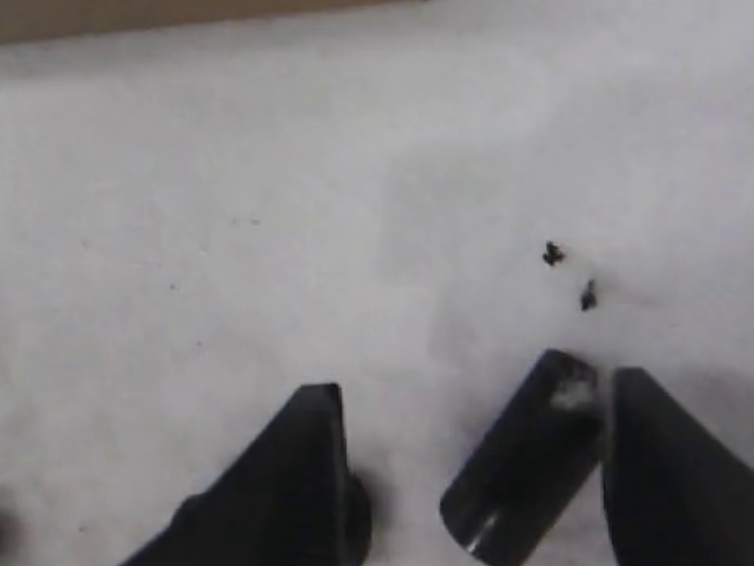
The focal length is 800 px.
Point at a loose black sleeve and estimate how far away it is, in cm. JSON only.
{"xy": [524, 460], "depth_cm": 13.1}
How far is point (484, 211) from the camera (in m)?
0.142
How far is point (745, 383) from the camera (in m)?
0.132
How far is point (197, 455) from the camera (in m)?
0.158
